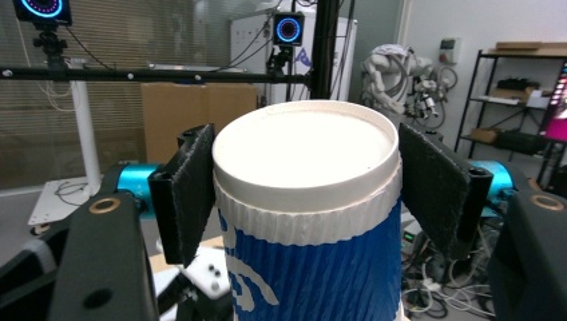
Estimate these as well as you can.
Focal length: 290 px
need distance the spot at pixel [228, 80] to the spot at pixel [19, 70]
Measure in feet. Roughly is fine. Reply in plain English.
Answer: Looks like 2 ft.
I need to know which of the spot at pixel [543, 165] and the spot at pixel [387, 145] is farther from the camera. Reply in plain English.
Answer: It would be the spot at pixel [543, 165].
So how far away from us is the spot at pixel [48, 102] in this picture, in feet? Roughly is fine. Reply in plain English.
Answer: Somewhere near 7 ft.
